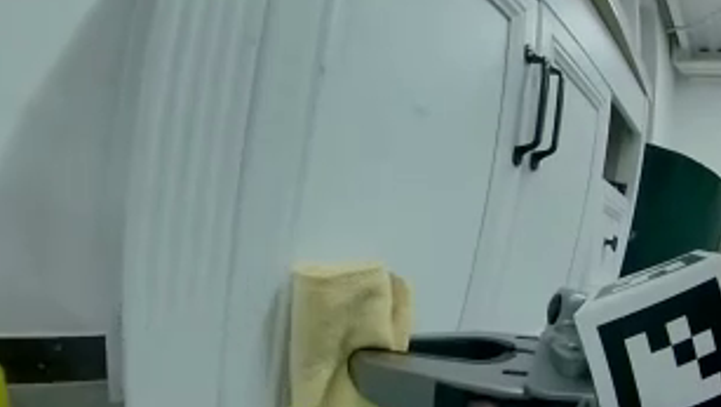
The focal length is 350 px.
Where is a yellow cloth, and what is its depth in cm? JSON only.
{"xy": [346, 307], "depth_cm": 19.5}
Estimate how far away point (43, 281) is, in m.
0.507
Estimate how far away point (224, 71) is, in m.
0.156
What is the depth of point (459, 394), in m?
0.153
